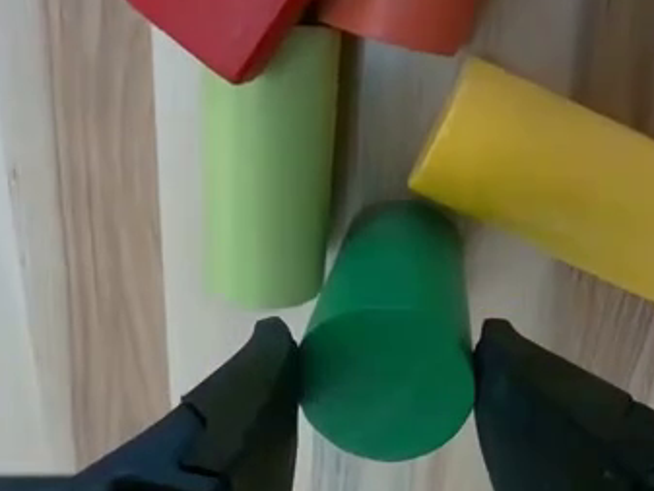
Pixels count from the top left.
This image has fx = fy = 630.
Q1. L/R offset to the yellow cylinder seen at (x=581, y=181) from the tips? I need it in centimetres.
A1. 3.7 cm right.

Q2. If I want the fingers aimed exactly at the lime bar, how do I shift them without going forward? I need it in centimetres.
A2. 2.2 cm left; 2.8 cm up.

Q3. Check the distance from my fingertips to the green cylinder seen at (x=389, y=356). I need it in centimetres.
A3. Roughly 1.0 cm.

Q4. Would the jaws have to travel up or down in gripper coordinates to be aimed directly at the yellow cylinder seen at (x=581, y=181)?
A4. Up.

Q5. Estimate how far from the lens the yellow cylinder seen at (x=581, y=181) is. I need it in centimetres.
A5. Roughly 11.6 cm.

